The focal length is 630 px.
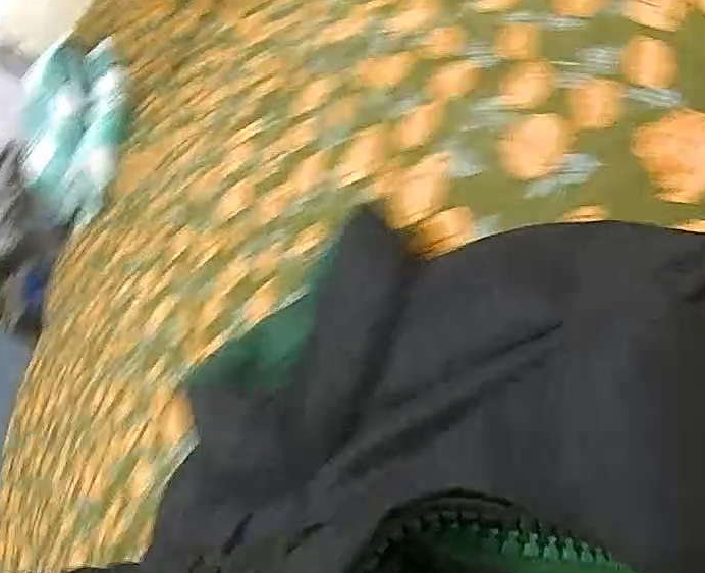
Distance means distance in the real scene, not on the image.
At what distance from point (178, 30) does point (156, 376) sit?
2.842 ft

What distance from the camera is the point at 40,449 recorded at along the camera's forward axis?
103.6cm

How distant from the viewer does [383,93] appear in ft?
1.65

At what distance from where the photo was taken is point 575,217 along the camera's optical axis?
300 millimetres

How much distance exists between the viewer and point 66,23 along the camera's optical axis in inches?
62.99

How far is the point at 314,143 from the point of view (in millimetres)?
571

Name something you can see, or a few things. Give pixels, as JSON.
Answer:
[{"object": "jacket", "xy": [542, 366]}]

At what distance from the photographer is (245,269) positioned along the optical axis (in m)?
0.58

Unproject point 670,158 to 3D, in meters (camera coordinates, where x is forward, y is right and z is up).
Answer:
(0.267, 0.148, 0.066)

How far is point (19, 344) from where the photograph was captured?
2.00 meters

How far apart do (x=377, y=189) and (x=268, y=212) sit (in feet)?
0.55

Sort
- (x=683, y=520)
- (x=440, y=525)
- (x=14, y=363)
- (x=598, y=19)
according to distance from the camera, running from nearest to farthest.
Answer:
1. (x=440, y=525)
2. (x=683, y=520)
3. (x=598, y=19)
4. (x=14, y=363)

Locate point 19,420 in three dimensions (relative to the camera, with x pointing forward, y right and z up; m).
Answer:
(1.308, -0.774, -0.289)

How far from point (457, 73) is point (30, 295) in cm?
201.8

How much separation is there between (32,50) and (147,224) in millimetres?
1162

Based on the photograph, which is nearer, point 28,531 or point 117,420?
point 117,420

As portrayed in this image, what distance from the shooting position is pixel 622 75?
11.95 inches

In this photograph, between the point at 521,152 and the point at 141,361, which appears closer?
the point at 521,152
